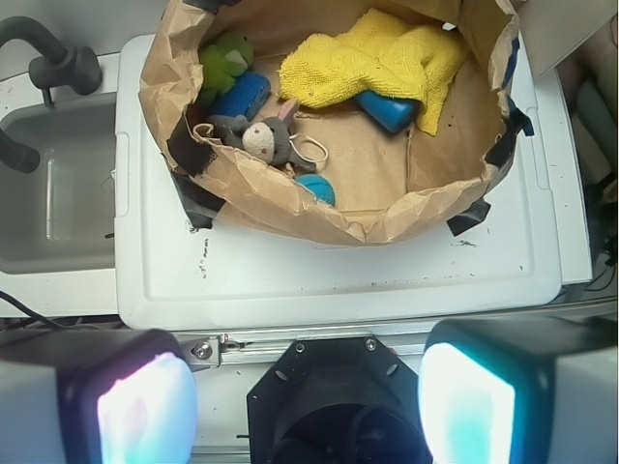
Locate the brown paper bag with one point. (281, 205)
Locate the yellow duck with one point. I can't answer that: there isn't a yellow duck in the photo.
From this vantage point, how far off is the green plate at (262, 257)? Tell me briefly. I'd need a view that shows the green plate, and this one doesn't.
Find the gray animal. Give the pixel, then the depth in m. (258, 138), 0.243 m
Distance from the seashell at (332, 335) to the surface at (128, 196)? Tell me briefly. I can't answer that: there isn't a seashell in the photo.
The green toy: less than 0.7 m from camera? Yep
